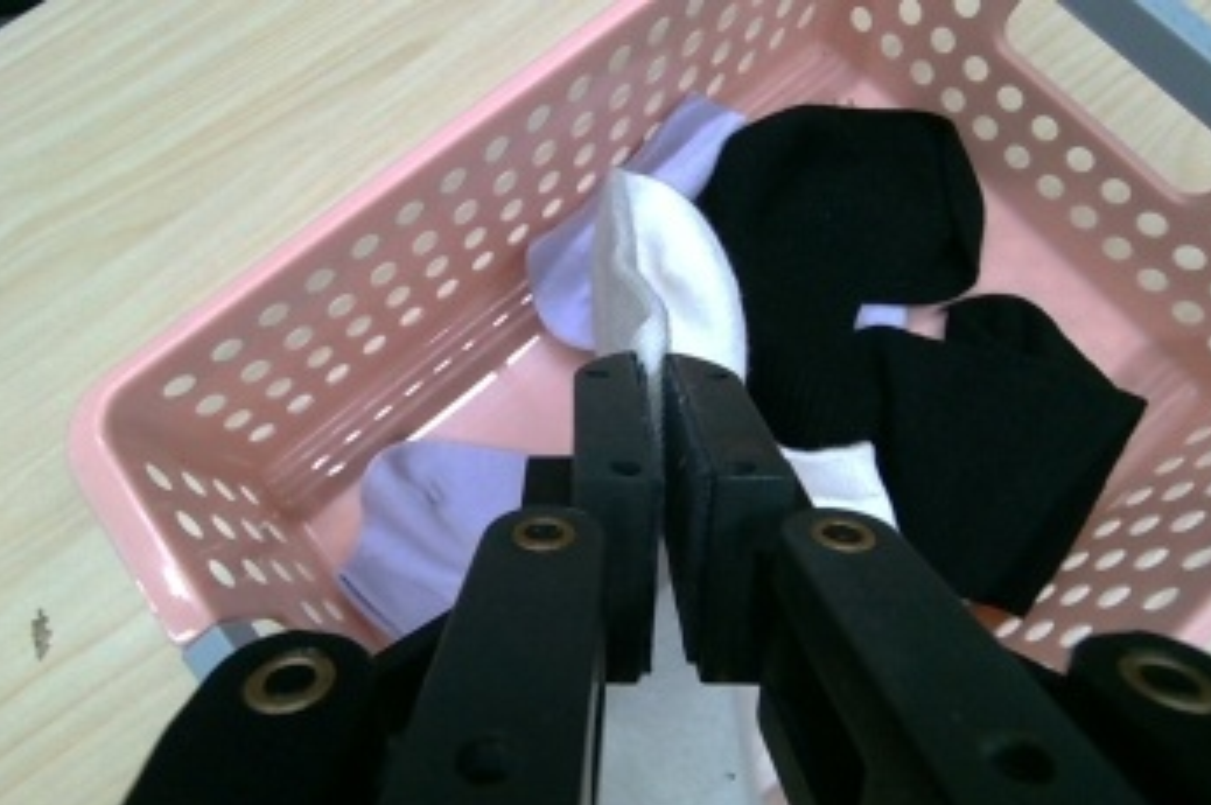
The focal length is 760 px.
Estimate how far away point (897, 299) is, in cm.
25.8
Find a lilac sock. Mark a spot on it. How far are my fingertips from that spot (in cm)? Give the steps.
Where the fingertips would meet: at (667, 463), depth ≈ 11.2 cm
Lilac sock: at (442, 484), depth ≈ 24.9 cm
Ahead = object depth − fingertip depth = 24.9 − 11.2 = 13.7 cm
Right of the fingertips ≈ -6.1 cm
Down from the fingertips ≈ 1.5 cm
Straight-line distance = √(ahead² + right² + down²) = √(13.7² + (-6.1)² + 1.5²) = 15.1 cm
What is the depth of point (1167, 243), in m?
0.237
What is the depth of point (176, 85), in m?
0.296
